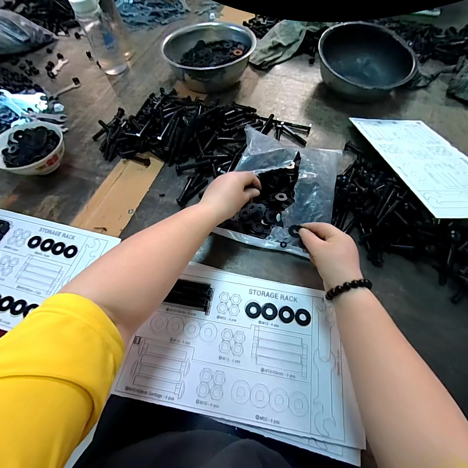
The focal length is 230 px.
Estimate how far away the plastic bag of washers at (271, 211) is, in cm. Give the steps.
Endpoints: (292, 146), (265, 249)
Real size ≈ 20.5 cm
Size in the image = √((292 - 265)² + (249 - 146)²) = 106 px
Distance = focal length × real size / size in the image = 230 × 20.5 / 106 = 44.5 cm
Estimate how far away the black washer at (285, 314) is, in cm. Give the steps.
Endpoints: (286, 306), (286, 323)
Real size ≈ 2.7 cm
Size in the image = 323 - 306 = 17 px
Distance = focal length × real size / size in the image = 230 × 2.7 / 17 = 36.5 cm
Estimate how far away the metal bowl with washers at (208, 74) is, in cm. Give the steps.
Endpoints: (160, 47), (255, 47)
Real size ≈ 26.0 cm
Size in the image = 255 - 160 = 95 px
Distance = focal length × real size / size in the image = 230 × 26.0 / 95 = 62.9 cm
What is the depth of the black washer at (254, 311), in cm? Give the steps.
Endpoints: (253, 301), (253, 318)
Real size ≈ 2.6 cm
Size in the image = 318 - 301 = 17 px
Distance = focal length × real size / size in the image = 230 × 2.6 / 17 = 35.2 cm
